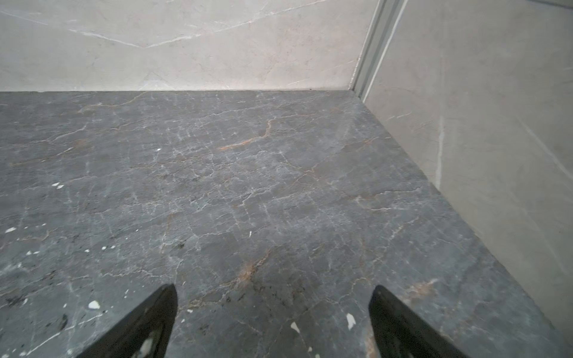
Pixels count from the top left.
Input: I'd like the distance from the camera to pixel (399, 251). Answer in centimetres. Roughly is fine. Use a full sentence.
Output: The estimated depth of pixel (399, 251) from the camera is 21 centimetres.
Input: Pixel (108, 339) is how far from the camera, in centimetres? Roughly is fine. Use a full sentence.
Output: Relative to the camera, pixel (108, 339) sits at a depth of 6 centimetres.
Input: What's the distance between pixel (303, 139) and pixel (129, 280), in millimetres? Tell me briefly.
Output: The Euclidean distance from pixel (303, 139) to pixel (129, 280) measures 267 millimetres.
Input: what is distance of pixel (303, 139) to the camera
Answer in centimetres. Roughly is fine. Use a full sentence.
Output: Seen from the camera, pixel (303, 139) lies at a depth of 32 centimetres.
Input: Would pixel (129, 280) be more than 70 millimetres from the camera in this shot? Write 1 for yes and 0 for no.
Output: 1
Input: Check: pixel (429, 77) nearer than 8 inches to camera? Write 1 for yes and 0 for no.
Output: 0
